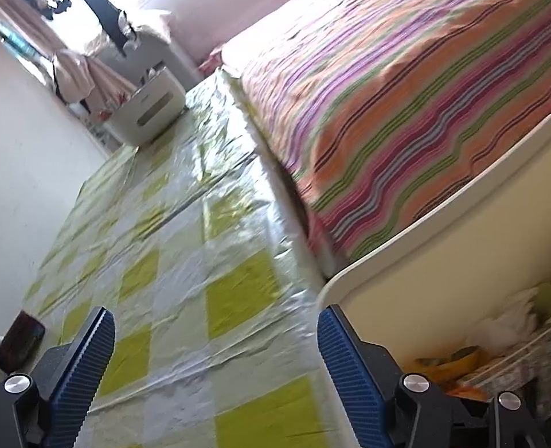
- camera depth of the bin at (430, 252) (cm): 17.1
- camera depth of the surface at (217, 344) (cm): 20.5
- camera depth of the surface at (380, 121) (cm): 31.6
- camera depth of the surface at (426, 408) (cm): 6.8
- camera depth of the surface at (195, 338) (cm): 22.0
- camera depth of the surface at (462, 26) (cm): 30.4
